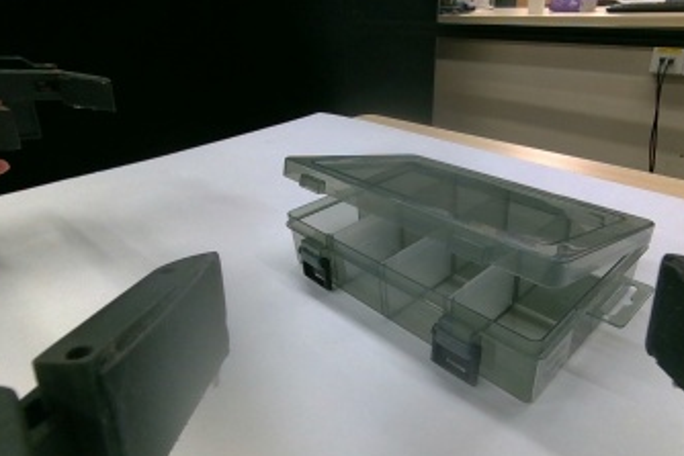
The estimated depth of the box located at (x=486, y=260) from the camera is 8 inches.
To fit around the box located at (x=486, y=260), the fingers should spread 8 inches.
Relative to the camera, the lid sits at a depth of 8 inches.
